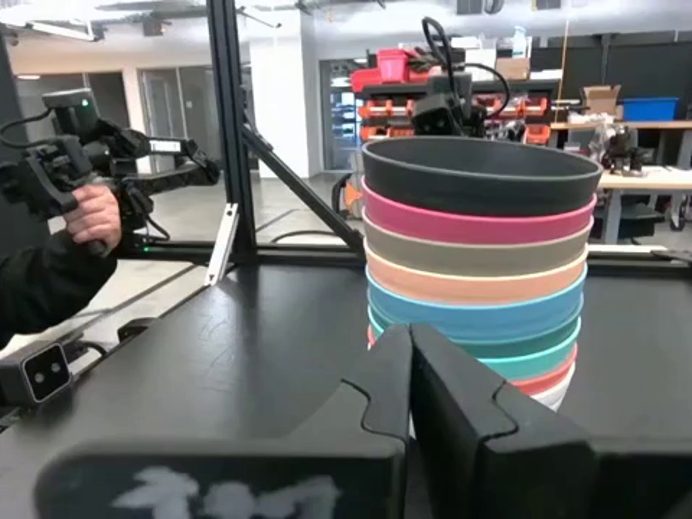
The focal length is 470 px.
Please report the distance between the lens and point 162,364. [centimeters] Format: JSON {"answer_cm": 51.3}
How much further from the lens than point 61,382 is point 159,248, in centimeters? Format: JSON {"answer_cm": 47.9}
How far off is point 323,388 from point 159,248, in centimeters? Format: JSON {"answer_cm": 61.5}
